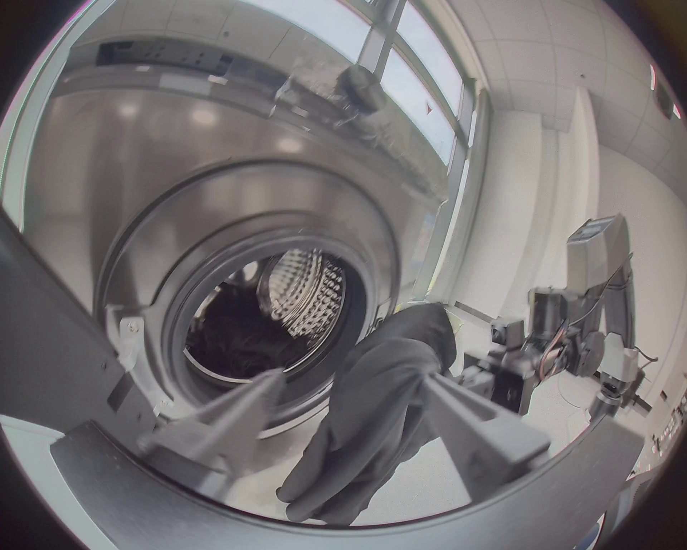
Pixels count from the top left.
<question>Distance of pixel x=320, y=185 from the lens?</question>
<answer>18.5 cm</answer>
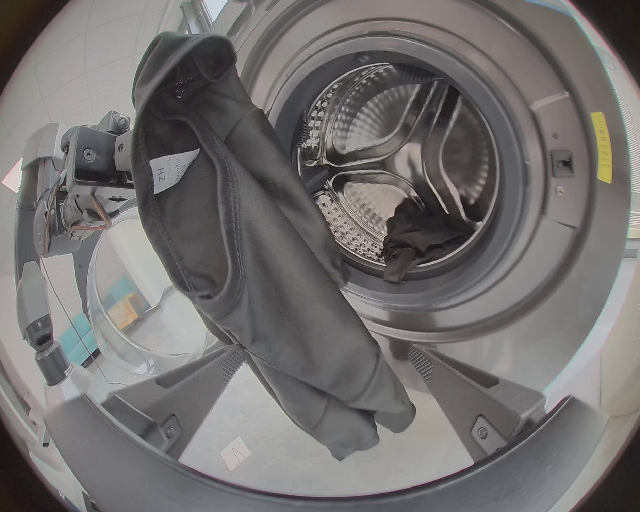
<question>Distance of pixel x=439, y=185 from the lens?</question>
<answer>33.7 cm</answer>
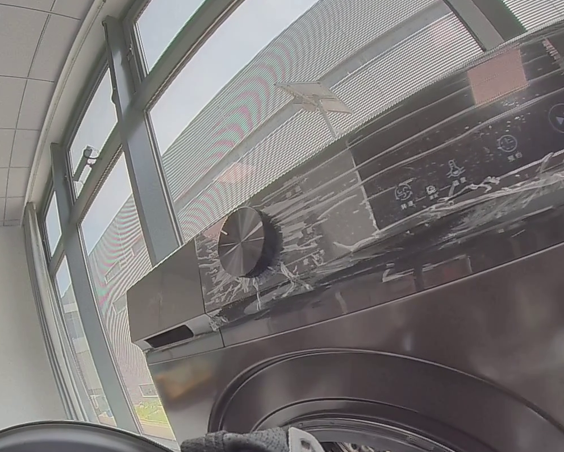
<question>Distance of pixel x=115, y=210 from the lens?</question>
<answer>191.5 cm</answer>
